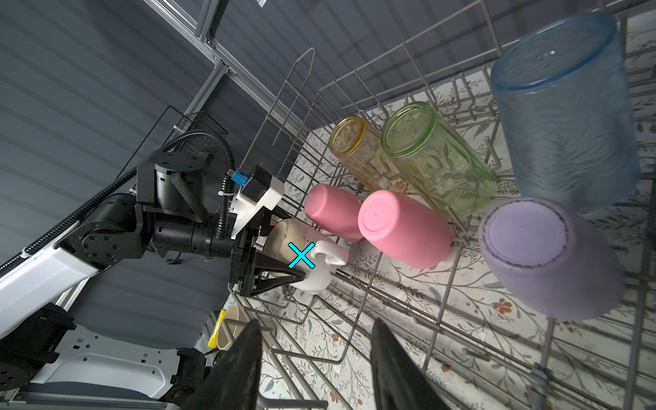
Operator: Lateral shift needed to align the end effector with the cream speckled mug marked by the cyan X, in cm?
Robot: Left: 1.7 cm
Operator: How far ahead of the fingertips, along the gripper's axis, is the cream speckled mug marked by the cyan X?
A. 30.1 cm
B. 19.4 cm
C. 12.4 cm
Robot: B
